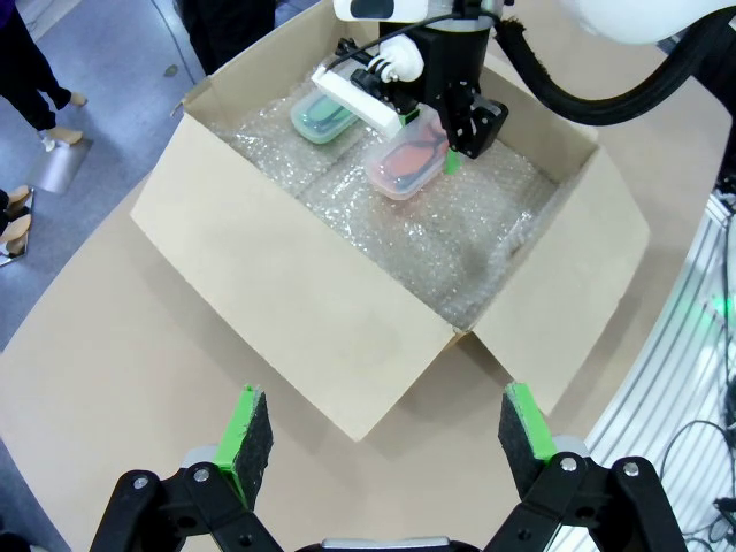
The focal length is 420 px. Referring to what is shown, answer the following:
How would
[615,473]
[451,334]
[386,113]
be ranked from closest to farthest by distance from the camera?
1. [615,473]
2. [386,113]
3. [451,334]

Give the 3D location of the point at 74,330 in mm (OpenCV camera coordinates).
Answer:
(-354, 58, 413)

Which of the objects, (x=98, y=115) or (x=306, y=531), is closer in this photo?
(x=306, y=531)

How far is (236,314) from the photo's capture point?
0.360m

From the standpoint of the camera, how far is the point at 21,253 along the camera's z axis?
1.391 meters

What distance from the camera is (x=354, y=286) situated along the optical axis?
332mm

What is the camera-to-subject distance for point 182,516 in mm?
90

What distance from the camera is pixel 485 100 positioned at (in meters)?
0.323

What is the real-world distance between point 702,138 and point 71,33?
3.132 m

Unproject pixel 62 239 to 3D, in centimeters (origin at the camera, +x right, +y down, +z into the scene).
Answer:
(-129.0, -18.0, 142.4)

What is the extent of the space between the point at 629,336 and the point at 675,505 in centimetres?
37.7

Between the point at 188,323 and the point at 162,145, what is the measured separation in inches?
56.77

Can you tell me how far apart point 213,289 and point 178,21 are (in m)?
2.205

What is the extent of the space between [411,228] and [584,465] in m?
0.363

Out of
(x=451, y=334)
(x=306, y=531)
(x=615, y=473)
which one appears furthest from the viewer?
(x=306, y=531)

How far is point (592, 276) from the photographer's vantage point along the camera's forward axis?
354mm

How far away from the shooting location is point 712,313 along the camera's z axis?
0.578 meters

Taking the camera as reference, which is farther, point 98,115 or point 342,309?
point 98,115

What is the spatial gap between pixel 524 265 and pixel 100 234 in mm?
484

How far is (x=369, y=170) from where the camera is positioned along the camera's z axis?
1.498 feet

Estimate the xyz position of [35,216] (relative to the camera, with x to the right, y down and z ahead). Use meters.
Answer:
(-1.527, -0.301, 1.460)

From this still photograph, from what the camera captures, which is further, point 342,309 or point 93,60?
point 93,60

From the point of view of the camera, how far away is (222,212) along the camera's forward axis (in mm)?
365
